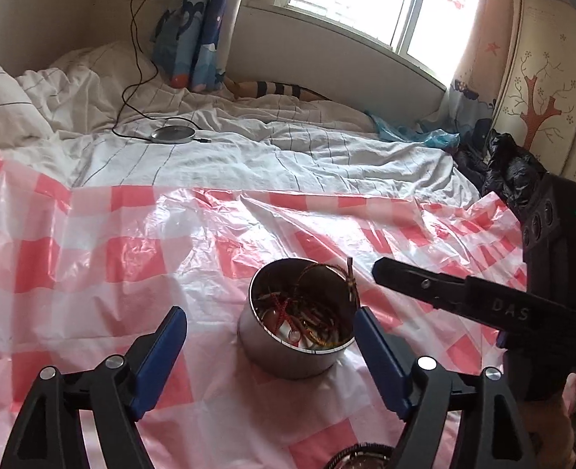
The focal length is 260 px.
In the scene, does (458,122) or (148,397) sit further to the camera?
(458,122)

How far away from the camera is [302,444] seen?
0.14 metres

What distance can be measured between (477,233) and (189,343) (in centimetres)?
70.8

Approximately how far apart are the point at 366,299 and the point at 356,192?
28.9 centimetres

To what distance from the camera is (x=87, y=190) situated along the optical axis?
0.25 m

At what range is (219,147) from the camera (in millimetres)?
492

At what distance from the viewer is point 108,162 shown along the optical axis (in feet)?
1.16

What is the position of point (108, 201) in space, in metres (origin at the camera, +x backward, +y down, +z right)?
(-0.251, -0.041, -0.212)

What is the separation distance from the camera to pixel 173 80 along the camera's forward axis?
0.64m

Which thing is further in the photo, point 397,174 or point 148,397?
point 397,174

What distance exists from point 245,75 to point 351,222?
80.8 centimetres

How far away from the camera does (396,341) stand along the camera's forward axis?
3.53 inches

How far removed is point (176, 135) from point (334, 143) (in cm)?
43.0

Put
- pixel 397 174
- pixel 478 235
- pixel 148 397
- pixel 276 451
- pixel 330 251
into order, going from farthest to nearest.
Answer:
pixel 397 174, pixel 478 235, pixel 330 251, pixel 276 451, pixel 148 397

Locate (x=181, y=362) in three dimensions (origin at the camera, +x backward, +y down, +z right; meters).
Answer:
(-0.162, 0.095, -0.077)

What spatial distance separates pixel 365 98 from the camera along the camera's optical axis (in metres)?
1.04

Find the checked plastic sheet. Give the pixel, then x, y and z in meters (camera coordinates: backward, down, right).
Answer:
(103, 263), at (-0.189, 0.025, -0.166)

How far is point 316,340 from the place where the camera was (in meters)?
0.22
